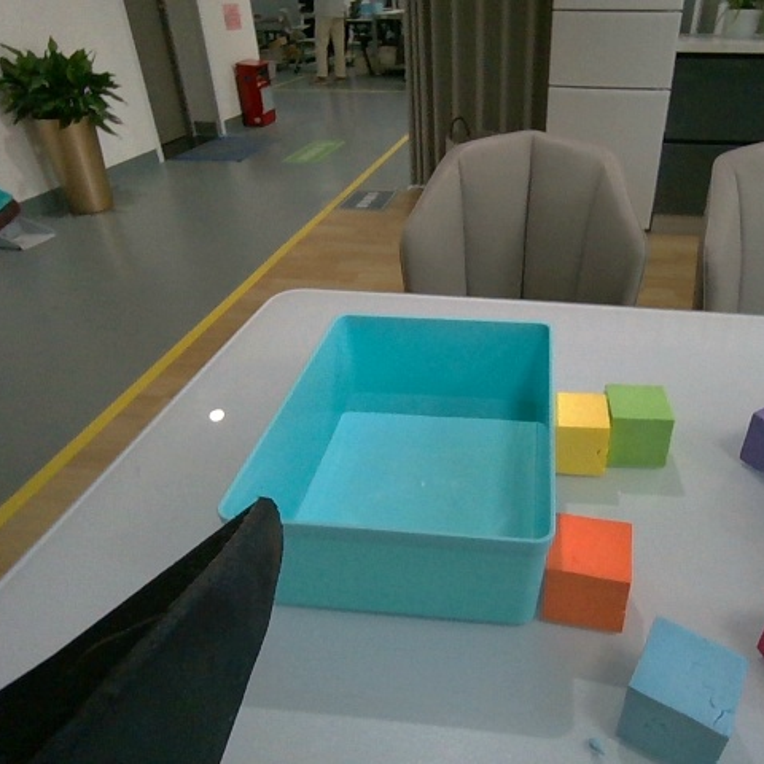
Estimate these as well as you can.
Do I correct left or right to get aligned with the blue block @ x=683, y=696?
=> right
What's the range from the camera to the blue block @ x=683, y=696 (mm)? Digits only.
=> 366
